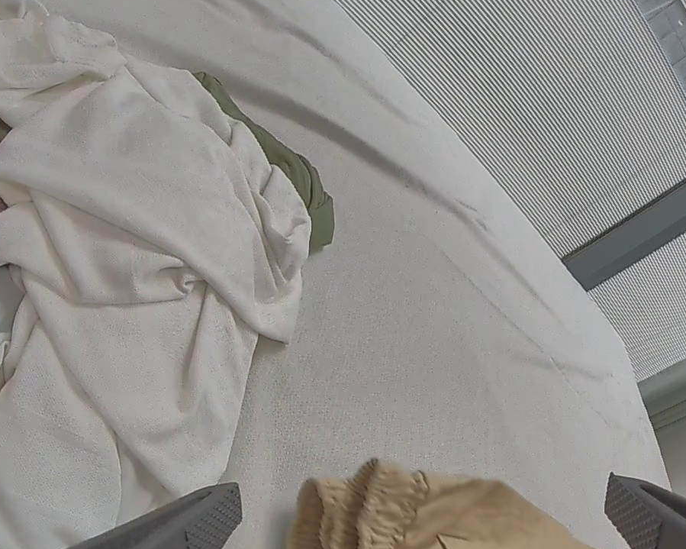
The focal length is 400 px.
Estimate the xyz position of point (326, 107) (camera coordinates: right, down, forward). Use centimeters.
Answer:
(-2.3, -20.2, 46.3)

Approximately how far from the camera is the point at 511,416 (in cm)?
38.9

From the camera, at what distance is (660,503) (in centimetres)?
6.0

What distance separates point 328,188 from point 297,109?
0.105m

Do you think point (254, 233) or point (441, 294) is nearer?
point (254, 233)

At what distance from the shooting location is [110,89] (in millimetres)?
194

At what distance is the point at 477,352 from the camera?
0.409 metres

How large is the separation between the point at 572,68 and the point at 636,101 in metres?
0.243

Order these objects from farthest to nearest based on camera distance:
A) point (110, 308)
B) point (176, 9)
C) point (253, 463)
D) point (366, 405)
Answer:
point (176, 9) → point (366, 405) → point (253, 463) → point (110, 308)

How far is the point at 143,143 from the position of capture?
0.188 meters

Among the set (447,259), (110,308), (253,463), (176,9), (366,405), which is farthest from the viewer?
(447,259)

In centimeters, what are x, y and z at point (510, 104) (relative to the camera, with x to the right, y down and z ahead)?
(47.7, -50.5, 103.7)

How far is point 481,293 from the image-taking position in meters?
0.499

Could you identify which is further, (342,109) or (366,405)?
(342,109)

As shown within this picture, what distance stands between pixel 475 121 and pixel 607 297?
2.691 feet

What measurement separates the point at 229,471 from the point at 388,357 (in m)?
0.162

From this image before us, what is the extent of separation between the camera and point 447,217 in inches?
21.76

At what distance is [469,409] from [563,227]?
113.8 cm

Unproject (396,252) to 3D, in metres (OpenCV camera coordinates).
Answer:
(0.055, -0.023, 0.405)

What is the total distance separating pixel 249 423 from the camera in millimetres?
204

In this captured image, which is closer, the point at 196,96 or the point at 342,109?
the point at 196,96

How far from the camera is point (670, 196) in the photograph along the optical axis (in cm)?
106.6

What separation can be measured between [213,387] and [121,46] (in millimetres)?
278
